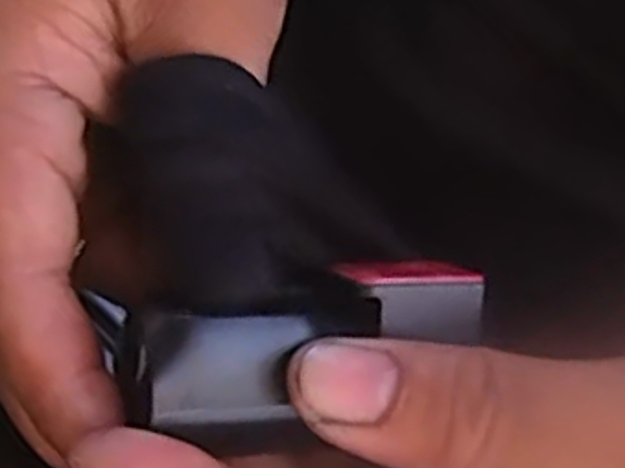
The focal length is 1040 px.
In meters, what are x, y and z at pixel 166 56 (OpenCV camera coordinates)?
(-0.026, -0.031, 0.187)

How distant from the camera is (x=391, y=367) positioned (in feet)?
0.56

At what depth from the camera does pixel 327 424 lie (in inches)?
6.64

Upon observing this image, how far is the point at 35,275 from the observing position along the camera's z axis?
17.8 cm

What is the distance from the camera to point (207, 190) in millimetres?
182

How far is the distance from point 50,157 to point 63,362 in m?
0.04

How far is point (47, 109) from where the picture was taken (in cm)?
18.4

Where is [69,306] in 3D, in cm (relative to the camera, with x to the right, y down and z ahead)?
(-4.3, 1.3, 18.1)

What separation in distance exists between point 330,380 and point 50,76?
0.242ft

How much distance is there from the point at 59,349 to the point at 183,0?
0.07 metres

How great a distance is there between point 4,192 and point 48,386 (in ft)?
0.11

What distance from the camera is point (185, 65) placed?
18.6 cm

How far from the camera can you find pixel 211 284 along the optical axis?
17.9cm

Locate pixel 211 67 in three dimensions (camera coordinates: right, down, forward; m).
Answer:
(-0.018, -0.029, 0.187)

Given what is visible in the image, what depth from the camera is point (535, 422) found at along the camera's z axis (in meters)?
0.16

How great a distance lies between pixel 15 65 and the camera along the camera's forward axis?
18.2 cm
